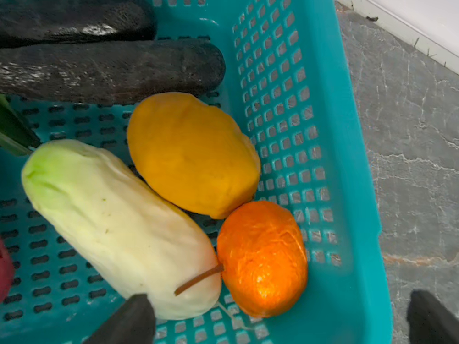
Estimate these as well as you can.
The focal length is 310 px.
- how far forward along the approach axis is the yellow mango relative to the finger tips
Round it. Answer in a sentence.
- That'd be 9 cm.
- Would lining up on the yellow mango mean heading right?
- No
